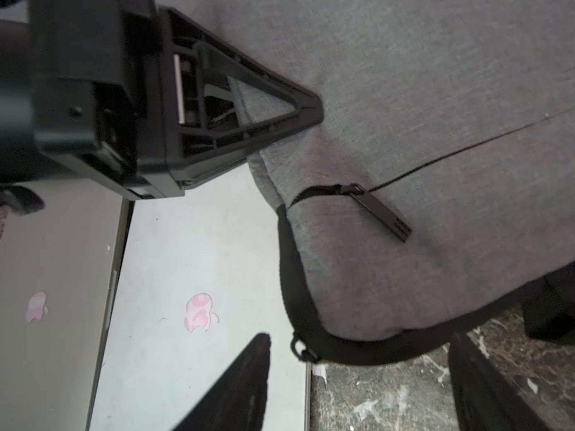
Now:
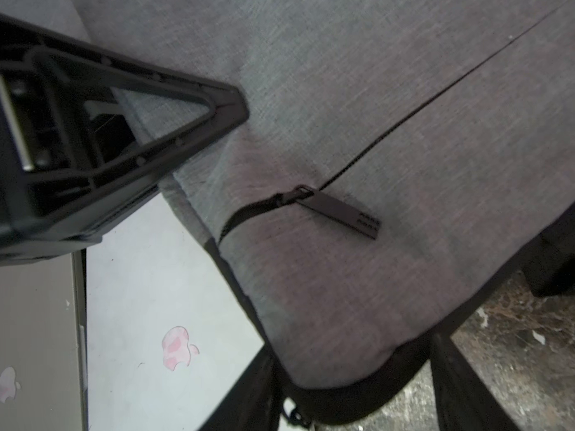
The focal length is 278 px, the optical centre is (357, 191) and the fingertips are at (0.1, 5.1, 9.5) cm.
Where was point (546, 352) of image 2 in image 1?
[537, 401]
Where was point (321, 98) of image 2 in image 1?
[385, 122]
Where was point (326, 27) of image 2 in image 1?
[401, 71]
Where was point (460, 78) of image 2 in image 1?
[499, 135]
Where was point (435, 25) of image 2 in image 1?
[488, 91]
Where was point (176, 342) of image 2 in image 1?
[200, 307]
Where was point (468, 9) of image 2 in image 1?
[517, 84]
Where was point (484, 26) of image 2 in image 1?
[527, 101]
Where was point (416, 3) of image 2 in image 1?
[475, 70]
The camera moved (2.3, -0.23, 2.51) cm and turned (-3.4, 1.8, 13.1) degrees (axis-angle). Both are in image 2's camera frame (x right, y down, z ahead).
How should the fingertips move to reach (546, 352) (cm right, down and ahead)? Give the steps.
Same point in image 1: (537, 401)
Lens distortion: small, but non-square pixels can throw off triangulation
Estimated depth ≈ 16.5 cm
Right of the camera ≈ 11.3 cm
Down from the camera ≈ 9.0 cm
Offset = (right, down, depth) - fingertips = (11.3, 9.0, 16.5) - (0.1, 5.1, 9.5) = (11.2, 3.9, 7.0) cm
If I closed now, would that point be between the fingertips? no
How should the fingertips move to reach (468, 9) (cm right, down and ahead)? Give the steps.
Same point in image 1: (517, 84)
Lens distortion: small, but non-square pixels can throw off triangulation
Estimated depth ≈ 12.5 cm
Right of the camera ≈ 5.0 cm
Down from the camera ≈ -7.6 cm
Offset = (right, down, depth) - fingertips = (5.0, -7.6, 12.5) - (0.1, 5.1, 9.5) = (4.9, -12.7, 3.0) cm
If I closed now, would that point be between the fingertips? no
